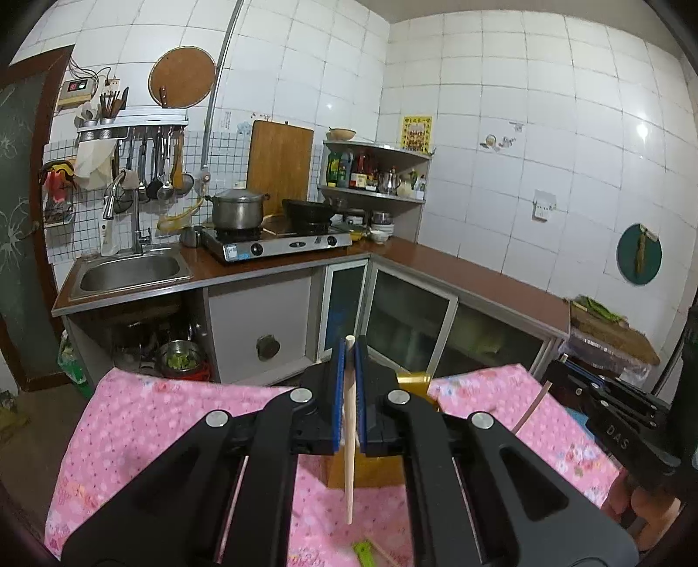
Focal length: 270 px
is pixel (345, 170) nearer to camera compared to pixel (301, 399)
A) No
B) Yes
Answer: A)
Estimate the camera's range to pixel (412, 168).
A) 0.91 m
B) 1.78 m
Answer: B)
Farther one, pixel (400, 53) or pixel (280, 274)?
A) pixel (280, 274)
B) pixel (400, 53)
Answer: B)
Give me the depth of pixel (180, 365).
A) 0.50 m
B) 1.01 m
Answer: B)
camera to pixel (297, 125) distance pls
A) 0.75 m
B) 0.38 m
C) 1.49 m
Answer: C)
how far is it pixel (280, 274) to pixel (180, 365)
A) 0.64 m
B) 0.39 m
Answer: A)
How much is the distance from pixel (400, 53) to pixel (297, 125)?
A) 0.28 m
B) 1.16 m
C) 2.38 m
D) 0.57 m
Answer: B)
